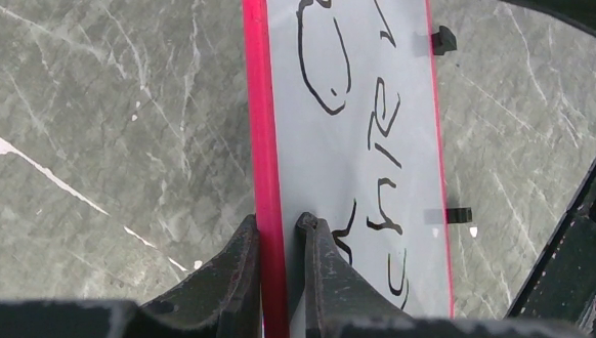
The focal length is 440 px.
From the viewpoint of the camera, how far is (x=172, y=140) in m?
0.342

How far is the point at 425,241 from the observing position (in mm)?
288

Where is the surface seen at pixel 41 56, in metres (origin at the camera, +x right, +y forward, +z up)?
(-0.187, 0.325, 0.082)

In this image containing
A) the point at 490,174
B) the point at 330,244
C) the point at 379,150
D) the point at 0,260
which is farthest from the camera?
the point at 490,174

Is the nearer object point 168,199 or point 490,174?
point 168,199

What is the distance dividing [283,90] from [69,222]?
0.828ft

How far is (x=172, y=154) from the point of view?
34.2 centimetres

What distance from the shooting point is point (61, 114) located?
0.325m

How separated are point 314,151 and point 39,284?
263 mm

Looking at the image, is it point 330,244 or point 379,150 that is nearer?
point 330,244

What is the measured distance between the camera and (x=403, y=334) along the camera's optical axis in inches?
1.31

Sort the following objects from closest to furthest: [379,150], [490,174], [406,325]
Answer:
[406,325]
[379,150]
[490,174]

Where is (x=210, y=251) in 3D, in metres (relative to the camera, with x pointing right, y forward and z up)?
(-0.068, 0.343, -0.064)

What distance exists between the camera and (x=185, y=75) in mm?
348

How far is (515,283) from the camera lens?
40.5 centimetres

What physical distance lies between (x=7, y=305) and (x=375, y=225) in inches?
7.10

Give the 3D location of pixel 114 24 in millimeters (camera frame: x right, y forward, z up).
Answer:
(-139, 338, 110)

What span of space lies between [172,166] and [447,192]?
0.779 feet

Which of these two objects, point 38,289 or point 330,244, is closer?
point 330,244

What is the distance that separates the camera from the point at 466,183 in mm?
400

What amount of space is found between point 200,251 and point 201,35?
0.170 metres

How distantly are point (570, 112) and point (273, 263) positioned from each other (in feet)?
1.395

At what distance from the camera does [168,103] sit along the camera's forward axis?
34.3 cm
